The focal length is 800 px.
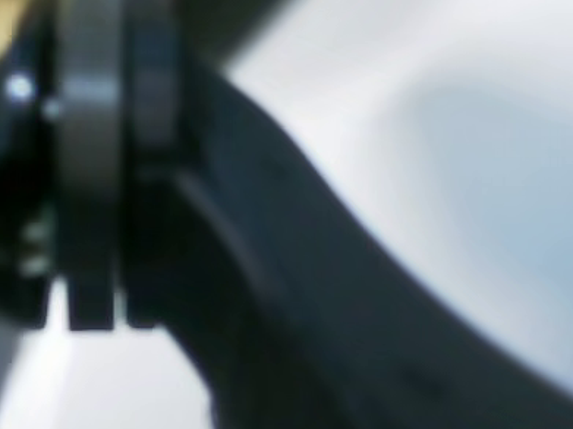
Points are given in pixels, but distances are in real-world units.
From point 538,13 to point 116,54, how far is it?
0.297 ft

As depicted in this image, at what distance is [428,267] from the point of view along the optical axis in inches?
6.14

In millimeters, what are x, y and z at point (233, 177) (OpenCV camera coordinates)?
(-5, -4, 80)

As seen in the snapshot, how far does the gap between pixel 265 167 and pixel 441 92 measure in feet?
0.261

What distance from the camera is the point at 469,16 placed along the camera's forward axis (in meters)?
0.153

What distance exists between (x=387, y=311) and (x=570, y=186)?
0.093 metres

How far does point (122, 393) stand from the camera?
166mm

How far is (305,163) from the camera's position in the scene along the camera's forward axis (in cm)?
8.6

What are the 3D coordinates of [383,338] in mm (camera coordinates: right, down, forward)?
(7, 9, 65)

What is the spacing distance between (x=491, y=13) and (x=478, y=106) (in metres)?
0.017

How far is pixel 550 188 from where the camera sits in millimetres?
152

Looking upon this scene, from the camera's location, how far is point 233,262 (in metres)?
0.074

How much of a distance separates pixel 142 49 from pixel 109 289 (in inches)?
1.13

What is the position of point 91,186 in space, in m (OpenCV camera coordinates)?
(-0.021, -0.003, 0.087)

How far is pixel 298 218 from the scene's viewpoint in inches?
3.02

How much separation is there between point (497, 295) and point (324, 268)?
89mm

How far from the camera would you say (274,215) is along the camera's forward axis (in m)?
0.076

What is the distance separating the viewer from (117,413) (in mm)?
166
